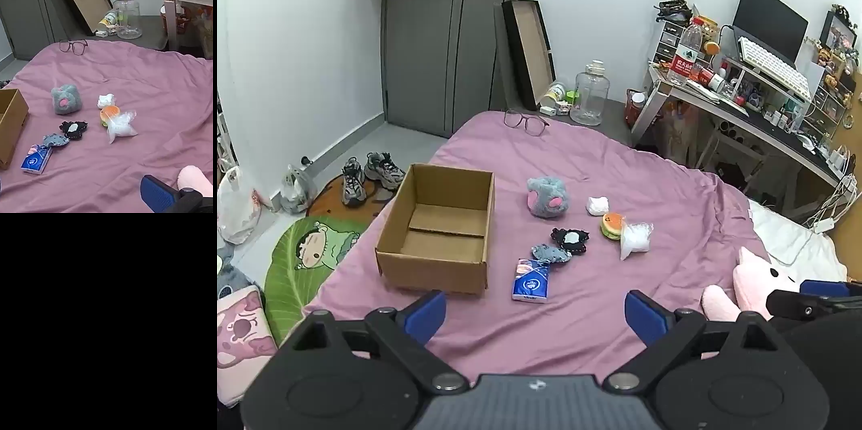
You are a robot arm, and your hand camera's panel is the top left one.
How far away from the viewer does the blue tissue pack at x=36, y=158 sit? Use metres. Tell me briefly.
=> 0.46 meters, roughly.
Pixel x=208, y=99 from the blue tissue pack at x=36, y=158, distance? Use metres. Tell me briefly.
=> Estimated: 0.48 meters.
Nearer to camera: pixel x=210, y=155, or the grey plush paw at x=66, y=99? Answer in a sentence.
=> Pixel x=210, y=155 is closer.
